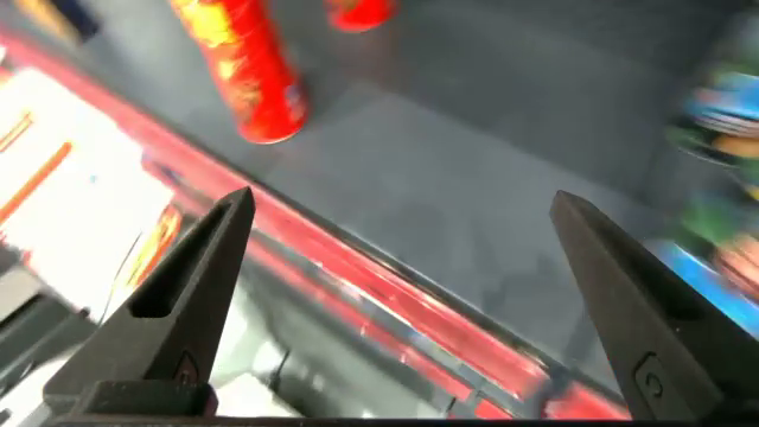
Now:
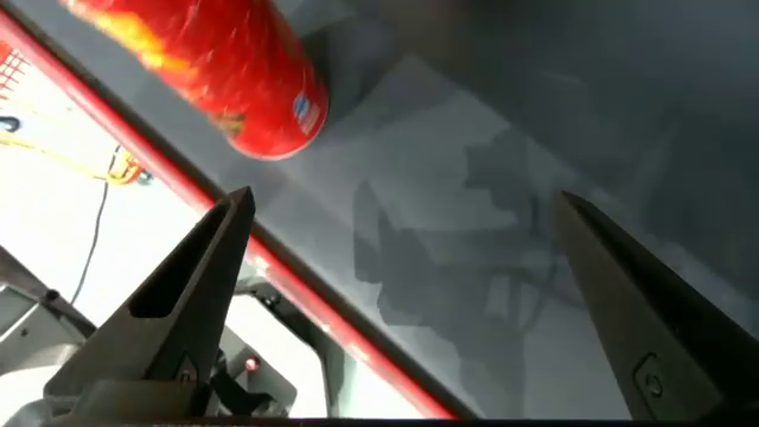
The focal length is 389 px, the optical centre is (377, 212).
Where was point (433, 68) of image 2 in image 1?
[377, 82]
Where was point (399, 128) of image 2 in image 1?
[357, 118]
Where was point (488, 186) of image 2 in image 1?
[421, 145]
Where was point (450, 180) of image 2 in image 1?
[395, 144]
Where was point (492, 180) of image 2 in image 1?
[424, 141]
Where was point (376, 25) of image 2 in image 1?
[338, 64]
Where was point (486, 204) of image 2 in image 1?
[421, 155]
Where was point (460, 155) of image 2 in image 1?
[400, 129]
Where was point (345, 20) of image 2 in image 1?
[318, 63]
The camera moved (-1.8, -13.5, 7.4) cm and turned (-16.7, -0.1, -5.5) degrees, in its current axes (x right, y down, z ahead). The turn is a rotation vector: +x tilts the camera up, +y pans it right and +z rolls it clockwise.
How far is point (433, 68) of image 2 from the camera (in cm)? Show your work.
Match in image 1: (377, 82)
Lens distortion: small
With the camera's turn undone = (377, 82) rotated by (16.7, 0.1, 5.5) degrees = (398, -61)
Disparity in y = -61 - 68 = -129 px
Pixels from centre = -61 - 212 = -273 px
Depth = (focal length * move down - pixels from centre * move ahead) / disparity = (389 * (-13.5) - (-273) * 7.4) / (-129) = (-5251.5 - (-2020.2)) / (-129) = -3231.3 / (-129) = 25.0 cm
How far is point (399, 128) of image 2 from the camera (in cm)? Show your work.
Match in image 1: (357, 118)
Lens distortion: small
With the camera's turn undone = (357, 118) rotated by (16.7, 0.1, 5.5) degrees = (371, -17)
Disparity in y = -17 - 128 = -145 px
Pixels from centre = -17 - 212 = -229 px
Depth = (focal length * move down - pixels from centre * move ahead) / disparity = (389 * (-13.5) - (-229) * 7.4) / (-145) = (-5251.5 - (-1694.6)) / (-145) = -3556.9 / (-145) = 24.5 cm
